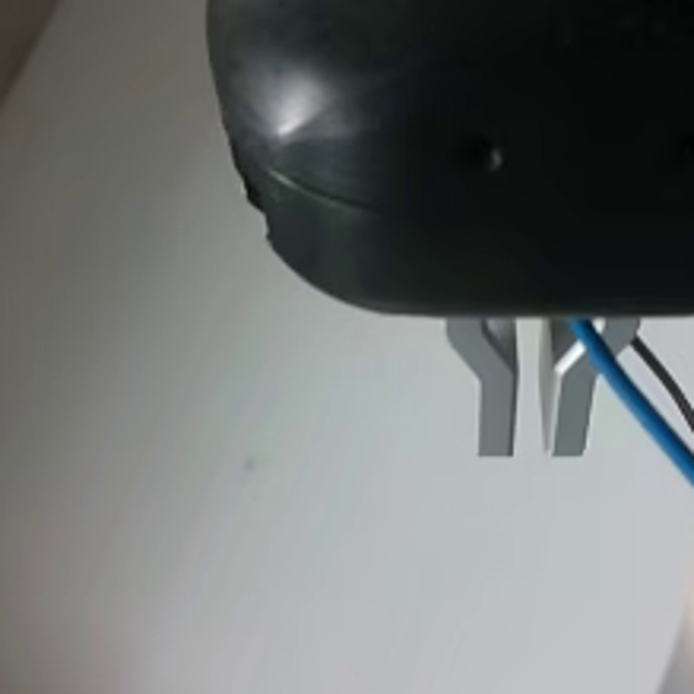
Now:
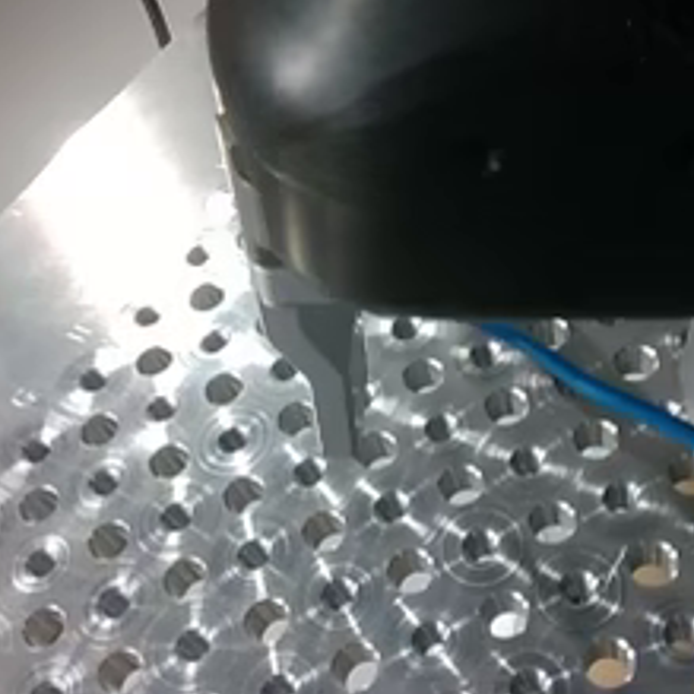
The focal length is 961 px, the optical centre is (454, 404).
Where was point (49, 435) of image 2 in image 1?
out of view
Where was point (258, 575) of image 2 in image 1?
out of view
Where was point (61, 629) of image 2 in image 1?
out of view
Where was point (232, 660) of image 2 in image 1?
out of view
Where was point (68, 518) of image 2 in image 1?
out of view
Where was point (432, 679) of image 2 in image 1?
out of view
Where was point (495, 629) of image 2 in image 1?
out of view
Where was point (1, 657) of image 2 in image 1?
out of view
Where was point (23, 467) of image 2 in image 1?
out of view
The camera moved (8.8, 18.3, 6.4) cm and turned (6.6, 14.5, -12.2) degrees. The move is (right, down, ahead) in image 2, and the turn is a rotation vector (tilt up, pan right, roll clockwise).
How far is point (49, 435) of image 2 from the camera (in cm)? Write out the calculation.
In image 1: out of view, so can't triangulate
Depth ≈ 21.5 cm
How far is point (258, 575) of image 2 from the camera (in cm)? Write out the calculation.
In image 1: out of view, so can't triangulate
Depth ≈ 18.8 cm
